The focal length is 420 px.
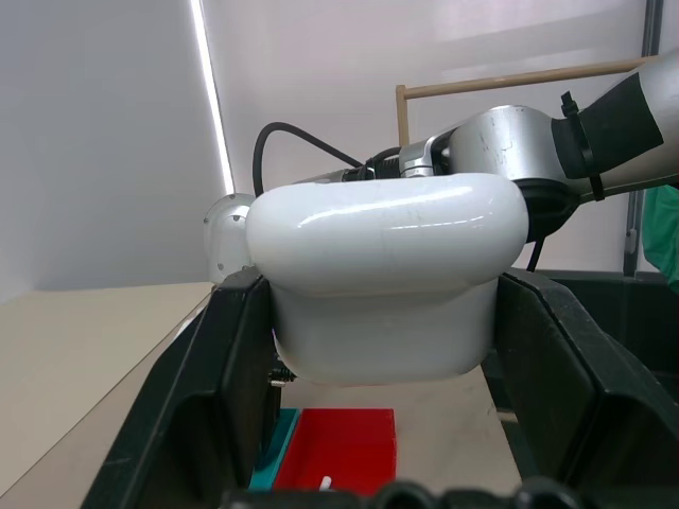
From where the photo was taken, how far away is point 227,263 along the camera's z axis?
315mm

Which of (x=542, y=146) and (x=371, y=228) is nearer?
(x=371, y=228)

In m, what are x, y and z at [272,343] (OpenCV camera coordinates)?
(-0.015, 0.019, 0.094)

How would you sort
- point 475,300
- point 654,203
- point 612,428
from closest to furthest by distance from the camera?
point 612,428 < point 475,300 < point 654,203

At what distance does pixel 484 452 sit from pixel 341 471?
10.3cm

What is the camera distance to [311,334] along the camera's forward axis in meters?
0.091

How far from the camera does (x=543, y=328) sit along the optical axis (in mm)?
71

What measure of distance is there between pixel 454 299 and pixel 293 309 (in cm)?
3.4

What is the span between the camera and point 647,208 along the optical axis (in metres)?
0.910

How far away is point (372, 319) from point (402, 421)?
11.08 inches

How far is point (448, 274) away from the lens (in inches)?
3.05

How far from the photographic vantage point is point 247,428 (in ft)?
0.233

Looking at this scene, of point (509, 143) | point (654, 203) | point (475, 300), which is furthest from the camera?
point (654, 203)

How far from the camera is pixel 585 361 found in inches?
2.43

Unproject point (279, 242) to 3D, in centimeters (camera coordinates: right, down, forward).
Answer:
(-1.1, -0.3, 7.7)

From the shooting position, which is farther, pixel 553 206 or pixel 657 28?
pixel 657 28

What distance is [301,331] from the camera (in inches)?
3.59

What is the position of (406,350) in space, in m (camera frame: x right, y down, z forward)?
(0.015, 0.021, 0.092)

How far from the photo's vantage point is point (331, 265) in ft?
0.252

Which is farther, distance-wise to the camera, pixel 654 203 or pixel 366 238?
pixel 654 203

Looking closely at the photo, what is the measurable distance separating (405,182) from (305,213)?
21 millimetres

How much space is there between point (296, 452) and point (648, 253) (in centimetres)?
96.0

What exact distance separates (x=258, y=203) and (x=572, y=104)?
0.250 meters
